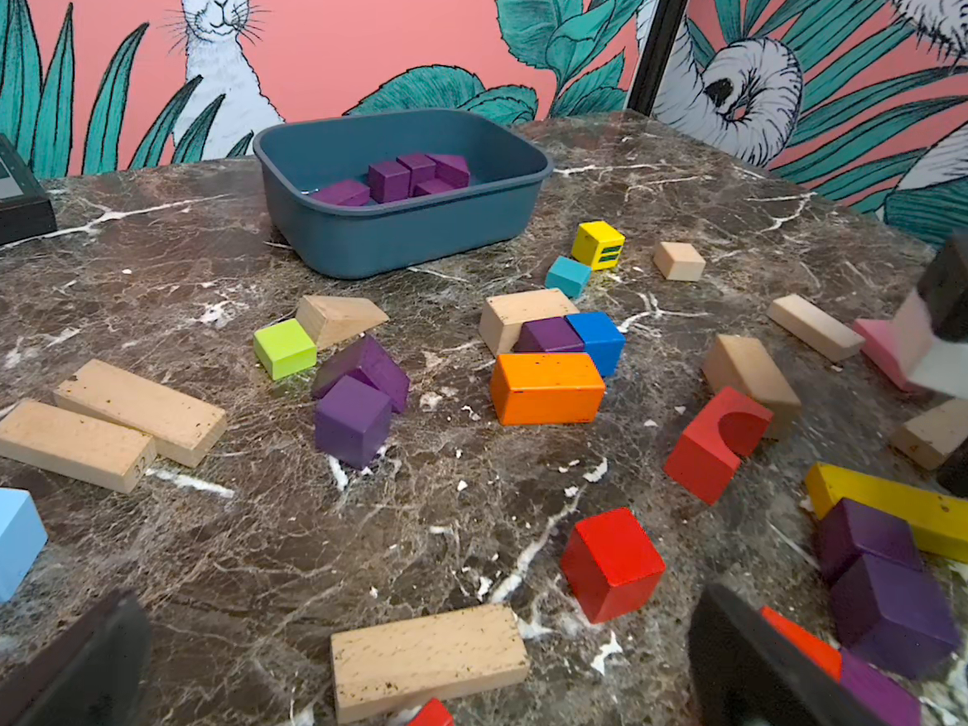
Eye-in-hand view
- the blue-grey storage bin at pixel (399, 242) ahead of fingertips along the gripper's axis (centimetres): 33.8
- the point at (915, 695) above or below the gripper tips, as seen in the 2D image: below
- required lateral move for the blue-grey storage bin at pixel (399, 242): left
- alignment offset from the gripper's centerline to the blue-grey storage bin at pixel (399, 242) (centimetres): left by 1.2, down by 6.8
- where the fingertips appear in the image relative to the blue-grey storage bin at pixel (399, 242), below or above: below
